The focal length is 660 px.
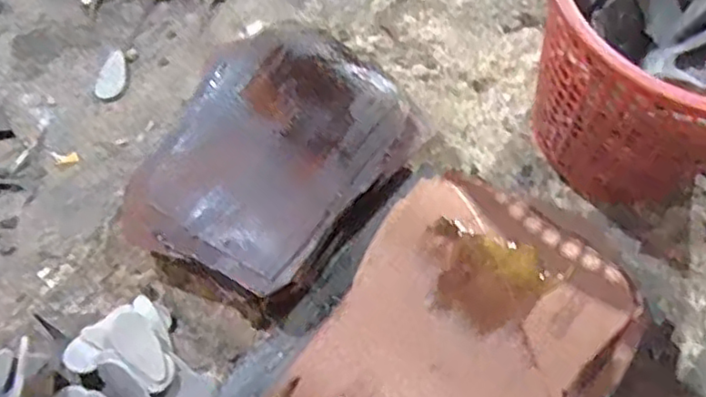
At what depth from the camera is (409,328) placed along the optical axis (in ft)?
1.49

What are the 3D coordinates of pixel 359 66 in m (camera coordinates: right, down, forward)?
(0.007, -0.140, 0.705)

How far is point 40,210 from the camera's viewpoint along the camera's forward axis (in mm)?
698

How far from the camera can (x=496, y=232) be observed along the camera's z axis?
492 millimetres

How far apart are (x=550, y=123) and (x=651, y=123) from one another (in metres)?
0.14

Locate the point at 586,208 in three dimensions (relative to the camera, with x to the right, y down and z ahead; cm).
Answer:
(23.7, 1.0, 66.7)

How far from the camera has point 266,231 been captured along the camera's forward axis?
2.014 ft

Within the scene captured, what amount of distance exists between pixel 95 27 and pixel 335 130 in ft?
1.25

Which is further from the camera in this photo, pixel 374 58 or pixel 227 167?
pixel 374 58

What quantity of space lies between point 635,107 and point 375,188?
251 mm

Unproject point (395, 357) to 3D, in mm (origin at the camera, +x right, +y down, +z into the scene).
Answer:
(29, 107, 447)

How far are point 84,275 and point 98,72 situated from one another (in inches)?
10.83

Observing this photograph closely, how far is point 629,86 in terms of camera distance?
483 millimetres

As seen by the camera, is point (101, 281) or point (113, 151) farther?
point (113, 151)

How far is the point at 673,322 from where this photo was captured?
1.995 ft

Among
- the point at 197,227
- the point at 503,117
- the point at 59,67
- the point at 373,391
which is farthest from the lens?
the point at 59,67

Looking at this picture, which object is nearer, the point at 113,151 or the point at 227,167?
the point at 227,167

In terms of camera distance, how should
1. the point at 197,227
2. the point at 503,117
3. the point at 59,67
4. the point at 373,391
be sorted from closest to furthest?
the point at 373,391 → the point at 197,227 → the point at 503,117 → the point at 59,67

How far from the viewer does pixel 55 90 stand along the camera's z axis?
2.605ft

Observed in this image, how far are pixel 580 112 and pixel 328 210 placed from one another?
0.777 feet

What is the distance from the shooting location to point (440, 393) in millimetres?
440

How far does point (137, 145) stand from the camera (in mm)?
715

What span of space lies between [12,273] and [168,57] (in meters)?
0.30
